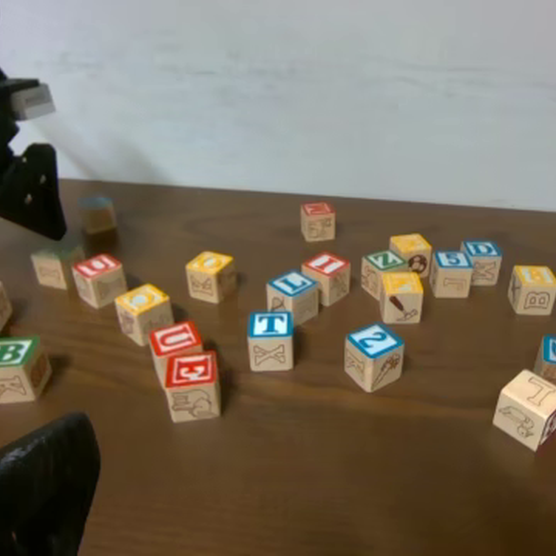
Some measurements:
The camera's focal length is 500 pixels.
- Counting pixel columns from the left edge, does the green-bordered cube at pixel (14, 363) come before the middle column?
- Yes
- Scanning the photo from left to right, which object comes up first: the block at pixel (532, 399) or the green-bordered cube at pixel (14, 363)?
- The green-bordered cube
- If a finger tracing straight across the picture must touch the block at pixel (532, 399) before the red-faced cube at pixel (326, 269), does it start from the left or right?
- Right
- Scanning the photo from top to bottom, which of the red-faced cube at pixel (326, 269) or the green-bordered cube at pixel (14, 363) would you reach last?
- The green-bordered cube
